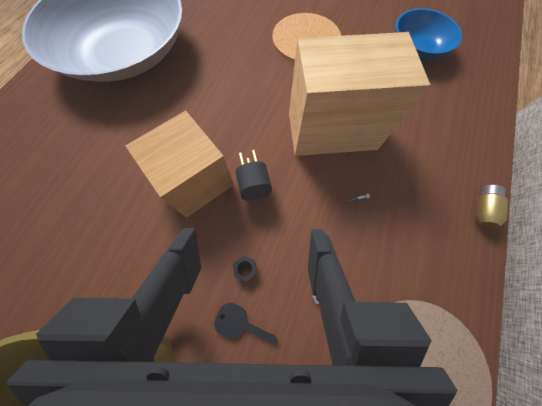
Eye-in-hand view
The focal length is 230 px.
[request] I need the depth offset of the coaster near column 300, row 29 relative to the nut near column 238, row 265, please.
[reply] How much farther the coaster near column 300, row 29 is than the nut near column 238, row 265 from the camera: 0.106 meters.
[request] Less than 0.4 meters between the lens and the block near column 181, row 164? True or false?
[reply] true
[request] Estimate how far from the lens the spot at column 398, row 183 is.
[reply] The spot at column 398, row 183 sits 0.236 meters from the camera.
